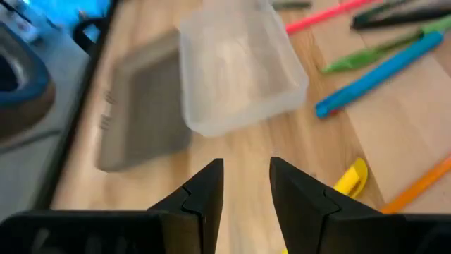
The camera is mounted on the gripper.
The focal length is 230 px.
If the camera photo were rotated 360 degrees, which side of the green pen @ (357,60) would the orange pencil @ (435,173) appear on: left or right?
right
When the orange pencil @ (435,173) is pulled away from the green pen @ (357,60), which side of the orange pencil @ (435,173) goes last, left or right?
left
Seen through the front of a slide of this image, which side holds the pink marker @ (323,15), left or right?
right
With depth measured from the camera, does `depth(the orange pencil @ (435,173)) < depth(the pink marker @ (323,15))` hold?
yes
